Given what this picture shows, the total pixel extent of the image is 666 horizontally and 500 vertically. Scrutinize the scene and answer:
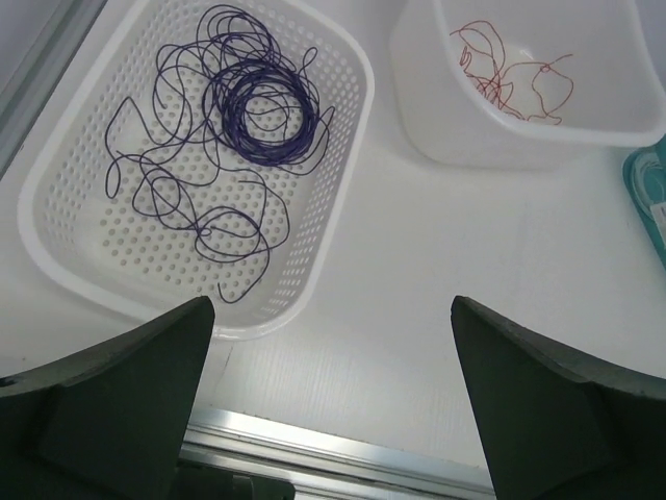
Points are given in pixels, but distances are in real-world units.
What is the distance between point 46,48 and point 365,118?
1.123ft

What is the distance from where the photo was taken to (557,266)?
591 mm

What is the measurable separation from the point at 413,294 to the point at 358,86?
248 mm

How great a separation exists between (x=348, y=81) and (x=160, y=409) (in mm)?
437

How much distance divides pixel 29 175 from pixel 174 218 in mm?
131

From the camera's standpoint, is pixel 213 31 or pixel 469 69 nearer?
pixel 213 31

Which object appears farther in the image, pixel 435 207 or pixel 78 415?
pixel 435 207

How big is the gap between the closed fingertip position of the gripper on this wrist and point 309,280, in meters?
0.22

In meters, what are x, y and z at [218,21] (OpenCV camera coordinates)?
(-0.130, -0.259, 0.446)

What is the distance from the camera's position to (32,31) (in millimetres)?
422

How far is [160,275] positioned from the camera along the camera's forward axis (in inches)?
15.75

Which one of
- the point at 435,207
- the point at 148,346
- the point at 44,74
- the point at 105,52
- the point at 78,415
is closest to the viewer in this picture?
the point at 78,415

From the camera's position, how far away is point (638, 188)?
26.33 inches

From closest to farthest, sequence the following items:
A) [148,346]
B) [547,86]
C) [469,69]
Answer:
[148,346]
[469,69]
[547,86]

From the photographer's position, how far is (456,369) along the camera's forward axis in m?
0.49

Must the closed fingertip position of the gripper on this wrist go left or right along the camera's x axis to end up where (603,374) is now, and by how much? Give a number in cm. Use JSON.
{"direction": "right", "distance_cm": 5.2}

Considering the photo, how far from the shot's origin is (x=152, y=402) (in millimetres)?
100

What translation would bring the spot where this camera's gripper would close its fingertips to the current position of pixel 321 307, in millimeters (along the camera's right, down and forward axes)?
(-15, 40, 304)

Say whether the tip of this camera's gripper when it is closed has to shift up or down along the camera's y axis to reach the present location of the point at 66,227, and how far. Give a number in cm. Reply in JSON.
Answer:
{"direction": "up", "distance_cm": 4.3}

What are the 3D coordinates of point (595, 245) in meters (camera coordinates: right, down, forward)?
(0.405, -0.017, 0.629)

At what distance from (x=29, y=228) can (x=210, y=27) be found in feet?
0.96

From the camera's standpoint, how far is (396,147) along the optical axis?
0.54 meters

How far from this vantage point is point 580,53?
62.0 cm

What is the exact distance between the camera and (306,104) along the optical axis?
19.24 inches

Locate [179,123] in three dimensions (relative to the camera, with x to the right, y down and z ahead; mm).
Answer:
(-160, -136, 416)

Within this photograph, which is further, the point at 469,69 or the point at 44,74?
the point at 469,69

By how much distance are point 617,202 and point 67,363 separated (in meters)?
0.80
